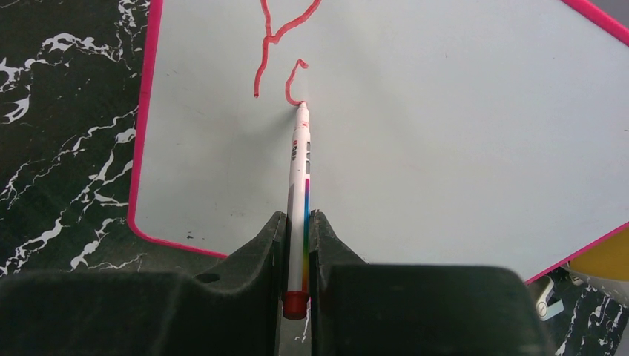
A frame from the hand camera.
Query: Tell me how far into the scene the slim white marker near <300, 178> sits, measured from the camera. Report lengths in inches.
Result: 6.0 in.
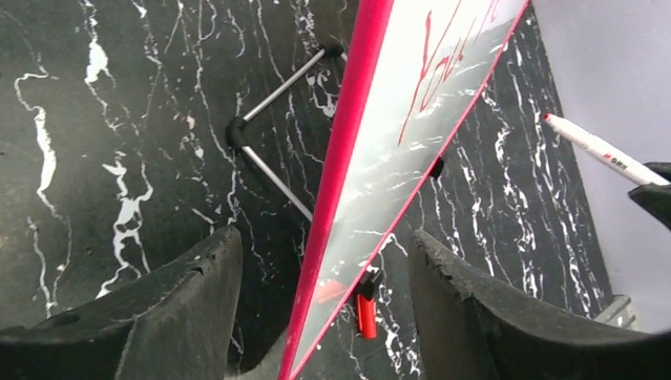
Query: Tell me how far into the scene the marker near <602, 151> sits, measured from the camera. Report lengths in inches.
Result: 9.9 in.
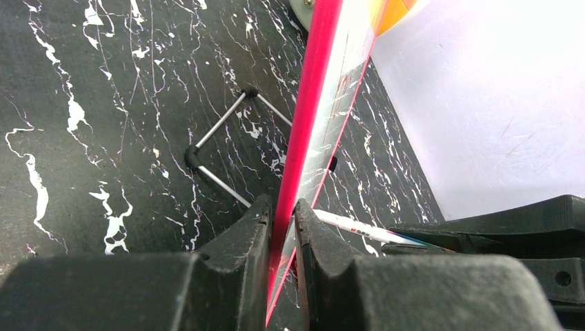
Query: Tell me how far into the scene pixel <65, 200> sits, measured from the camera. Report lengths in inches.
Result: 8.4 in.
